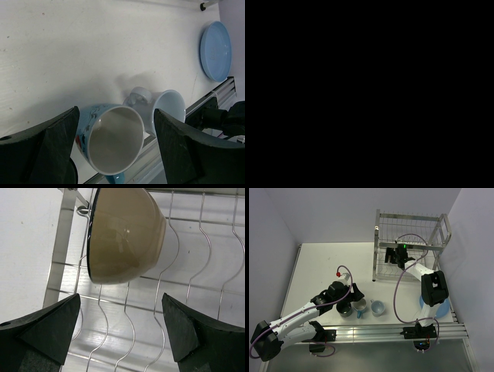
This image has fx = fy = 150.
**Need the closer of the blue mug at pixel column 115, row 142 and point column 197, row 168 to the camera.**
Point column 197, row 168 is in front.

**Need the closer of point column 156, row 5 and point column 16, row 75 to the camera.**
Point column 16, row 75 is in front.

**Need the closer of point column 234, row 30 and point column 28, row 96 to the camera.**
Point column 28, row 96 is in front.

